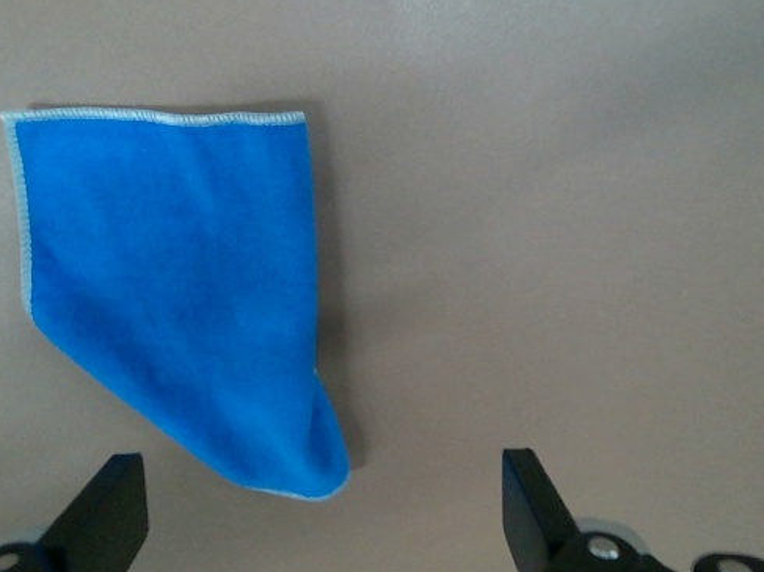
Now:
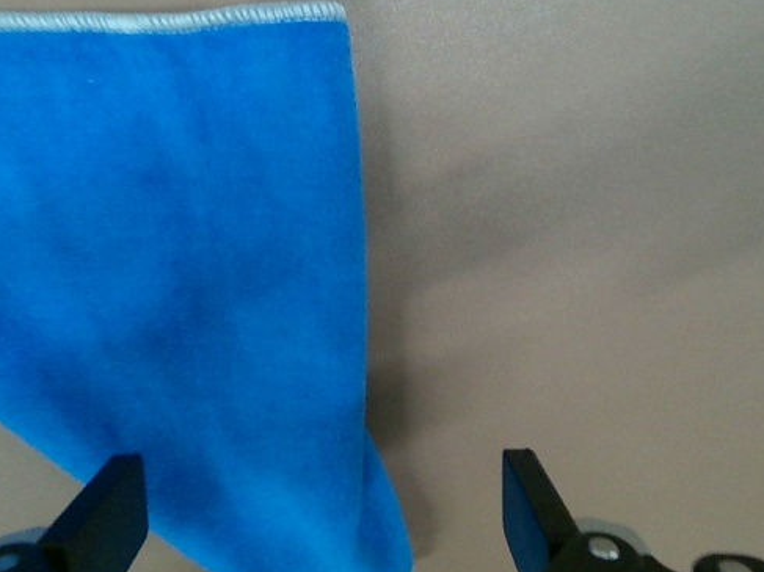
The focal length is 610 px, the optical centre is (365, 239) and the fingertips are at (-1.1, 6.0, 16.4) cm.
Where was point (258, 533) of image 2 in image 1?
[245, 444]
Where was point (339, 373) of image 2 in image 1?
[297, 340]
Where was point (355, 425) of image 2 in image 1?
[308, 373]
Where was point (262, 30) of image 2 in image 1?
[252, 128]
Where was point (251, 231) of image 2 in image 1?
[244, 247]
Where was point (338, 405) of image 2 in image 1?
[296, 360]
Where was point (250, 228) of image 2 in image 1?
[243, 245]
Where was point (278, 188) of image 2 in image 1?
[261, 222]
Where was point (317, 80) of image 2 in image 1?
[285, 161]
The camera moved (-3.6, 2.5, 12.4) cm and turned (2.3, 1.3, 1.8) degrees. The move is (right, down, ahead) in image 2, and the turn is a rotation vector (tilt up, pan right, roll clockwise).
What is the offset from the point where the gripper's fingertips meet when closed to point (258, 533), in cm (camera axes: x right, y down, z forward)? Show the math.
Same point in image 1: (245, 444)
Lens distortion: small
With the camera's turn undone = (245, 444) rotated by (-2.3, -1.3, -1.8) degrees = (236, 477)
Disparity in y = 477 - 533 = -56 px
Pixels from centre = 477 - 239 = 238 px
Depth = (focal length * move down - pixels from centre * move ahead) / disparity = (610 * 2.5 - 238 * 12.4) / (-56) = (1525 - 2951.2) / (-56) = -1426.2 / (-56) = 25.5 cm
Right of the camera ~ -4.6 cm
Down from the camera ~ 12.5 cm
Offset = (right, down, depth) - fingertips = (-4.6, 12.5, 25.5) - (-1.1, 6.0, 16.4) = (-3.5, 6.5, 9.1) cm
If I closed now, would that point be between the fingertips? no
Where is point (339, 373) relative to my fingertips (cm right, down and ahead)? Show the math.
Same point in image 1: (297, 340)
Lens distortion: small
With the camera's turn undone = (297, 340) rotated by (-2.3, -1.3, -1.8) degrees = (286, 368)
Disparity in x = 286 - 339 = -53 px
Pixels from centre = 286 - 365 = -79 px
Depth = (focal length * move right - pixels from centre * move ahead) / disparity = (610 * (-3.6) - (-79) * 12.4) / (-53) = (-2196 - (-979.6)) / (-53) = -1216.4 / (-53) = 23.0 cm
Right of the camera = (x - centre x) * depth / focal length = (339 - 365) * 23.0 / 610 = -1.0 cm
Down from the camera = (y - centre y) * depth / focal length = (373 - 239) * 23.0 / 610 = 5.1 cm
Offset = (right, down, depth) - fingertips = (-1.0, 5.1, 23.0) - (-1.1, 6.0, 16.4) = (0.1, -0.9, 6.6) cm
If I closed now, would that point be between the fingertips? no
